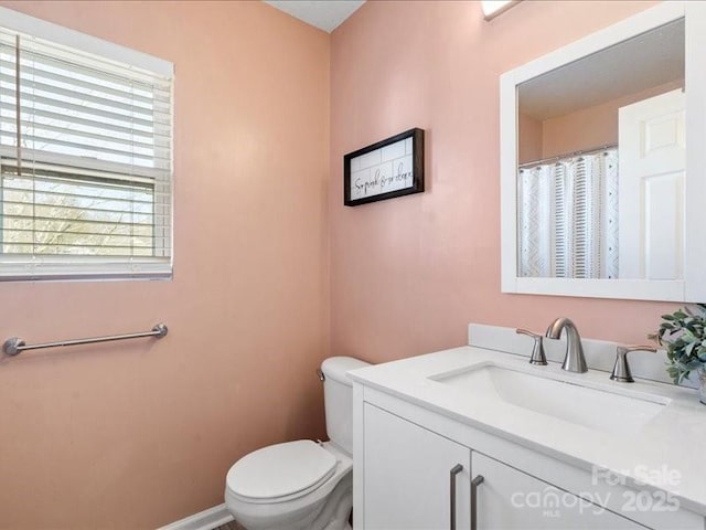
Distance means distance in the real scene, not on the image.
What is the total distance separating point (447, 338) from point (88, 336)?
1.36m

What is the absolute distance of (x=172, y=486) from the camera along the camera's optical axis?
1.61 m

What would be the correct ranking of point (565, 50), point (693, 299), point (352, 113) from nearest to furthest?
point (693, 299) → point (565, 50) → point (352, 113)

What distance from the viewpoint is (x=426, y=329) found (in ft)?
5.10

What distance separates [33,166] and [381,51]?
1469 mm

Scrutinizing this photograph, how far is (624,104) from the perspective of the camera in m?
1.04

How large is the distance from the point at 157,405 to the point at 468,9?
1.96 metres

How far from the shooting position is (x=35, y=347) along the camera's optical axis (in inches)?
51.6

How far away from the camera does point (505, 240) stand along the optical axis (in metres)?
1.27

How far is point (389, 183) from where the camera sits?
66.0 inches

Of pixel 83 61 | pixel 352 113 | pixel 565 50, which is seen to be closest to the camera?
pixel 565 50

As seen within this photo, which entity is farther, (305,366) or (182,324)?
(305,366)

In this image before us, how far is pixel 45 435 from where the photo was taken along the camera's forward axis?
1350mm

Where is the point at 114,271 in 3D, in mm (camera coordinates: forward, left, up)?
(1484, 930, -24)

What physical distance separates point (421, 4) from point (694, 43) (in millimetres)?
1002

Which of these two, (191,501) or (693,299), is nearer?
(693,299)

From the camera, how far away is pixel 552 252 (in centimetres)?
119

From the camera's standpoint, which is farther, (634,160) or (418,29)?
(418,29)

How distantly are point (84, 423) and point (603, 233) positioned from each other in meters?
1.87

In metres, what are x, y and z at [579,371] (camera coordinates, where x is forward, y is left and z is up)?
(1.04, -0.62, -0.29)

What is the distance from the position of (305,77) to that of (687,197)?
174 cm

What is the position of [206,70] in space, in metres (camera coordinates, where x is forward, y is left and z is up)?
(1.69, 0.65, 0.87)

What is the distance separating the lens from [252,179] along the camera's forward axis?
1.83m
